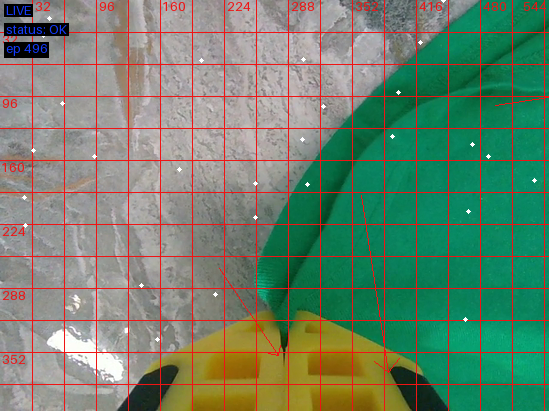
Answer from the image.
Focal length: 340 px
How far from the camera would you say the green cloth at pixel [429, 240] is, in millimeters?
143
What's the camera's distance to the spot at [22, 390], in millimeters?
113
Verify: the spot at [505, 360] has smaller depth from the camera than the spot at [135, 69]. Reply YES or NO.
NO
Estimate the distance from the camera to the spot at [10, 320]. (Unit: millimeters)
112
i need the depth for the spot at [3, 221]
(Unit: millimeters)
113
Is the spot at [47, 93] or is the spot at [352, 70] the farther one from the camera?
spot at [352, 70]
